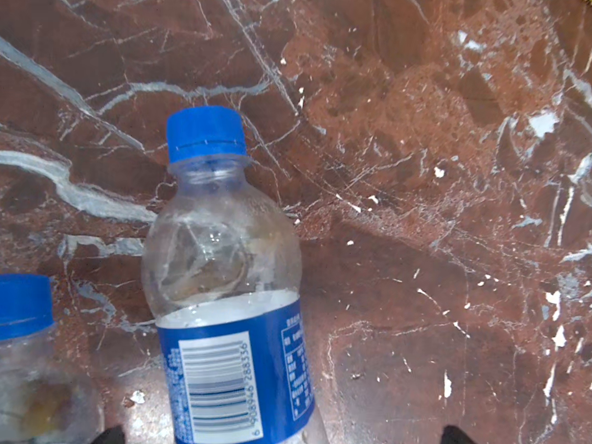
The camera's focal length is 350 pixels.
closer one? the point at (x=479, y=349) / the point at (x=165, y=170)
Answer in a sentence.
Of the point at (x=479, y=349) and the point at (x=165, y=170), the camera is closer to the point at (x=165, y=170).

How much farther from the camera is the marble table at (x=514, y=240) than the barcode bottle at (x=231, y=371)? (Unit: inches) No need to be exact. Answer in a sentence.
The difference in camera distance, the marble table at (x=514, y=240) minus the barcode bottle at (x=231, y=371), is 4 inches.

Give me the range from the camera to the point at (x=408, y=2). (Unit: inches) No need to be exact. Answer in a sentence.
In camera coordinates, the point at (x=408, y=2) has a depth of 8 inches.

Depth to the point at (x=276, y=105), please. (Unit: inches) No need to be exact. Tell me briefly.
The point at (x=276, y=105) sits 7 inches from the camera.

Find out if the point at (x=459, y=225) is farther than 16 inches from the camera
no

